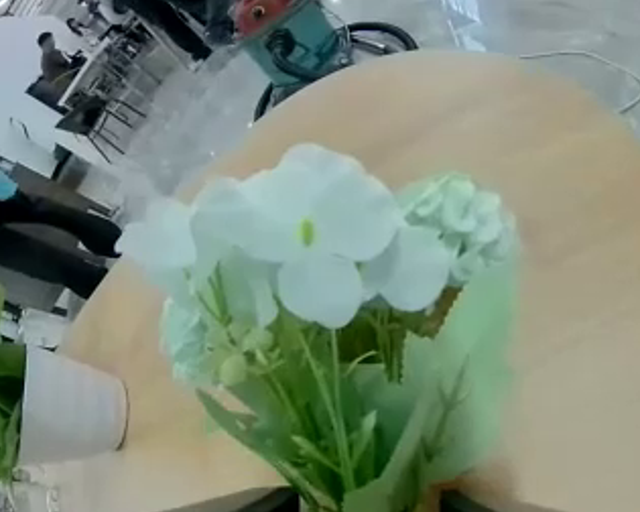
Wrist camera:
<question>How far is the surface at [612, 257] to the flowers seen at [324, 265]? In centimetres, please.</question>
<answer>12.5</answer>
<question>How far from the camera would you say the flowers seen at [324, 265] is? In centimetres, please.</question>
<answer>8.0</answer>
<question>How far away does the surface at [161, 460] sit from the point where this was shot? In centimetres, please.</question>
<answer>19.2</answer>
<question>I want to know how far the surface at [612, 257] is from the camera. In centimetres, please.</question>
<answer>9.9</answer>
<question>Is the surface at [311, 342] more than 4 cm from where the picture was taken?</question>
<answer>yes</answer>
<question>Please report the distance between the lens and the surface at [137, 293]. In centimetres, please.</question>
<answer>30.6</answer>
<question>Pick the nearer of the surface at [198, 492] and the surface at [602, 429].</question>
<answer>surface at [602, 429]</answer>
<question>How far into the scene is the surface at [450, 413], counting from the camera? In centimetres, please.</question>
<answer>8.1</answer>
